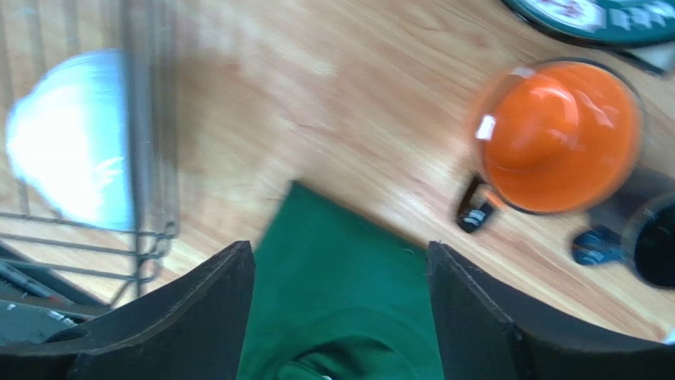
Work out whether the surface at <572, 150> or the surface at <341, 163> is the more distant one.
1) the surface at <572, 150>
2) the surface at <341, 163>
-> 2
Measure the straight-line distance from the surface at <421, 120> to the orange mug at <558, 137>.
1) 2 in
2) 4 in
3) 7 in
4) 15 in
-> 2
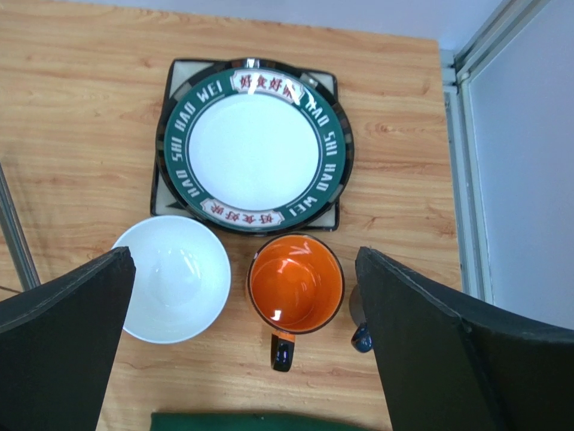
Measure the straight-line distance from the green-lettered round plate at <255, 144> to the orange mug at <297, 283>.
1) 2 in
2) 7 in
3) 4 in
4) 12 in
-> 2
